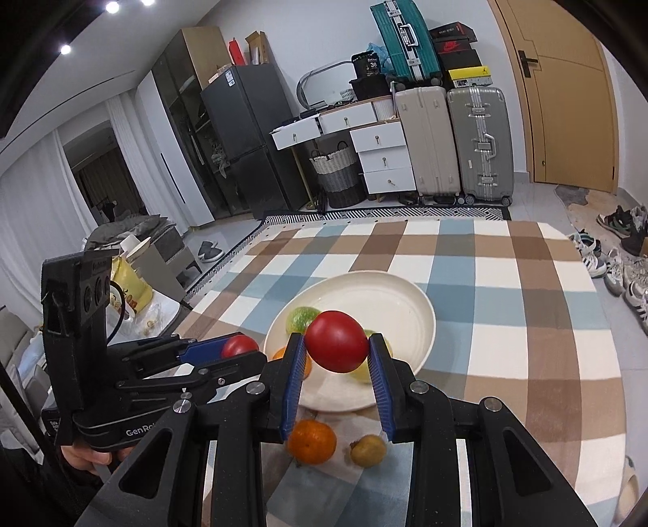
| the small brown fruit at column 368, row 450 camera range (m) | 0.189 |
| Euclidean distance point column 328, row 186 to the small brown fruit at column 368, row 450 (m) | 2.207 |
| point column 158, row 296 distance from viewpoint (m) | 0.967 |
